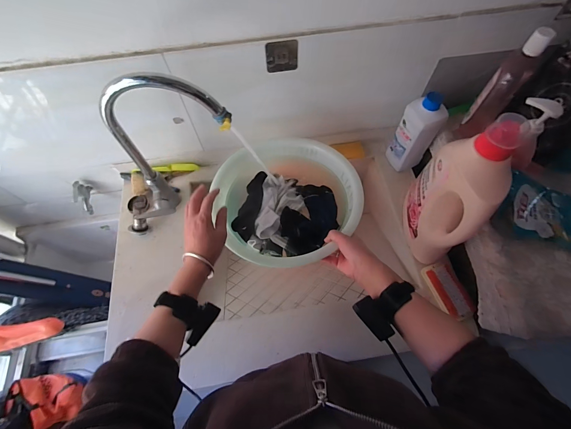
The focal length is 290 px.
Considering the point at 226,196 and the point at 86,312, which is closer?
the point at 226,196

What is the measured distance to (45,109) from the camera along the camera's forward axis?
4.333ft

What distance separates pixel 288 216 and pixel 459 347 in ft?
1.260

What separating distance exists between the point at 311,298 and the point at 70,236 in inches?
40.87

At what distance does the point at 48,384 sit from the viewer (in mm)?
1043

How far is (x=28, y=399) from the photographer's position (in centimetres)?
95.2

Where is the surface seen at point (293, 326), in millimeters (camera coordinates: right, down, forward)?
(19, 258, 657)

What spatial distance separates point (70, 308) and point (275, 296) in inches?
33.11

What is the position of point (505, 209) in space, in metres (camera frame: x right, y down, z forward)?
(0.465, -0.011, 0.604)

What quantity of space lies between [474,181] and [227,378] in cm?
63.8

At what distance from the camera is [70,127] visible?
133.4 centimetres

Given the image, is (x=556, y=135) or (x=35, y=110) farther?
(x=35, y=110)

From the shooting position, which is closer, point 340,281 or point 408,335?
point 408,335

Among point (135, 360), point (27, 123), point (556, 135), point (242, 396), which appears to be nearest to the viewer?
point (242, 396)

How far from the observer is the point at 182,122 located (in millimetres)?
712

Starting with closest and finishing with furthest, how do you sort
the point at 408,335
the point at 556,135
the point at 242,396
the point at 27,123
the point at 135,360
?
the point at 242,396 < the point at 135,360 < the point at 408,335 < the point at 556,135 < the point at 27,123

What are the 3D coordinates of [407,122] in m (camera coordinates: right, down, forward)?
(0.304, -0.230, 0.712)

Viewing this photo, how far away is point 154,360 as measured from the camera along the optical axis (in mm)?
378

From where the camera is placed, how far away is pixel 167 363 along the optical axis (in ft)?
1.277

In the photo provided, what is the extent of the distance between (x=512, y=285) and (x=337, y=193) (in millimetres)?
408

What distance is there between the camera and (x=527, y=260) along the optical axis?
598mm

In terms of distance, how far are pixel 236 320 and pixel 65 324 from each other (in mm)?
595

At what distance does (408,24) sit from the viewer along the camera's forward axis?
0.583 meters
